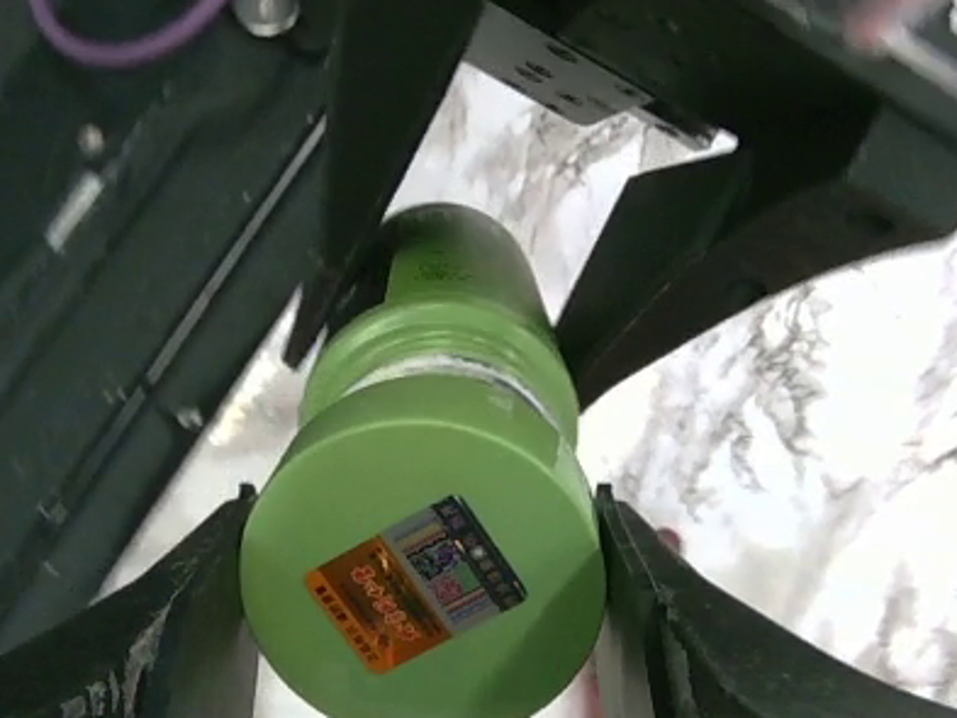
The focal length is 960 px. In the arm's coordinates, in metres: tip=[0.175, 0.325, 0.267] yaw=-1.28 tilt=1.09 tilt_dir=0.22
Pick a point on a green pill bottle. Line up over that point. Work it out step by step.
Green pill bottle: pixel (422, 561)
Where the gripper would land: (430, 528)
Gap right in the picture ≈ -0.003 m
Gap up in the picture ≈ -0.006 m
Picture right, in the arm's axes = (cos(yaw), sin(yaw)) = (cos(-1.28), sin(-1.28)) = (0.287, -0.958)
Picture up, in the arm's axes = (-sin(yaw), cos(yaw)) = (0.958, 0.287)
Move = gap right × picture right + gap up × picture up = -0.003 × (0.287, -0.958) + (-0.006) × (0.958, 0.287) = (-0.007, 0.001) m
New position = tip + move = (0.175, 0.325) + (-0.007, 0.001) = (0.168, 0.326) m
Distance to move = √((-0.007)² + 0.001²) = 0.007 m
Already lined up (within 0.02 m)? 0.007 < 0.02, so yes
